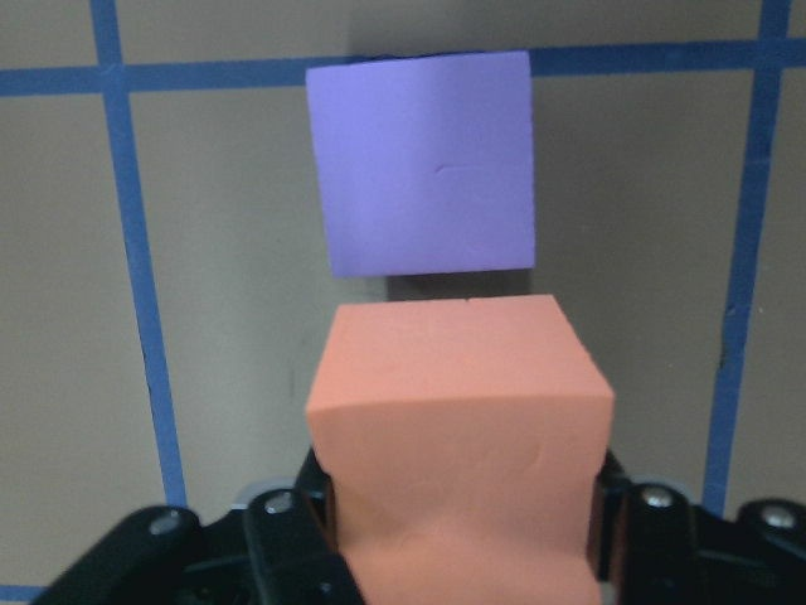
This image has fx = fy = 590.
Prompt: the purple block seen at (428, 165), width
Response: Measured across, the purple block seen at (428, 165) comes to 5.9 cm.

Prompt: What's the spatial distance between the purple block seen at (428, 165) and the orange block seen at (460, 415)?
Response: The direct distance between the purple block seen at (428, 165) and the orange block seen at (460, 415) works out to 7.4 cm.

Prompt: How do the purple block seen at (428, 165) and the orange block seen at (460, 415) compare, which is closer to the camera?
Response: From the camera's viewpoint, the closer of the purple block seen at (428, 165) and the orange block seen at (460, 415) is the orange block.

